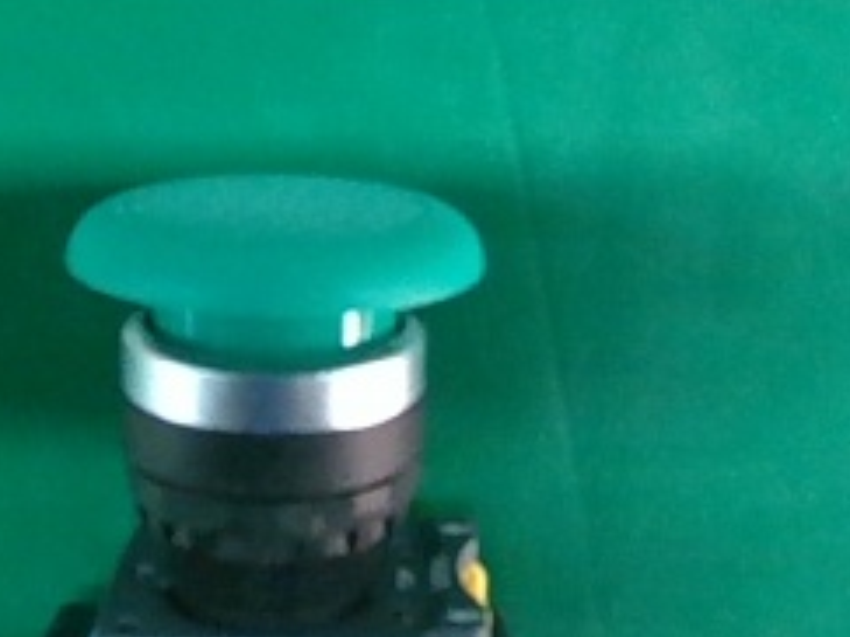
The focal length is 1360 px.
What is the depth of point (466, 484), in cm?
15.6
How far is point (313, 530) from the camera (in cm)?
12.7
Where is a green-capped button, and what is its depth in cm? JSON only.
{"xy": [264, 271], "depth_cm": 12.7}
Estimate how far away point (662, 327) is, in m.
0.153
